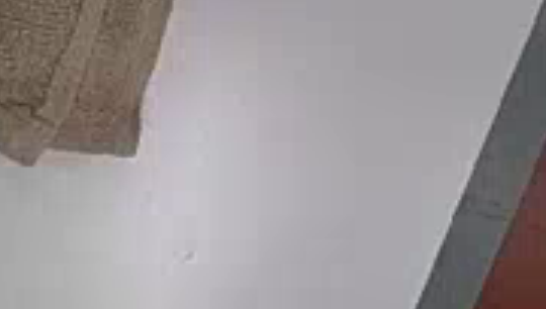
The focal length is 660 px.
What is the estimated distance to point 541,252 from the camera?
2056 millimetres

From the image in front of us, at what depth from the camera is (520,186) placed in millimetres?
1875

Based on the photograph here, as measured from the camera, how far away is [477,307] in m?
1.95

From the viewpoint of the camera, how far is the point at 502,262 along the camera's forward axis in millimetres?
1949

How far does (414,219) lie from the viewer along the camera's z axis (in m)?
0.33

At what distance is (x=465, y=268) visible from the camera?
1.85m

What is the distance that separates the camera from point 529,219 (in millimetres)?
1957

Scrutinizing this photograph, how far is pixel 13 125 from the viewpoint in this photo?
0.673 ft

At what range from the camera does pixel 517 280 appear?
2.02 m
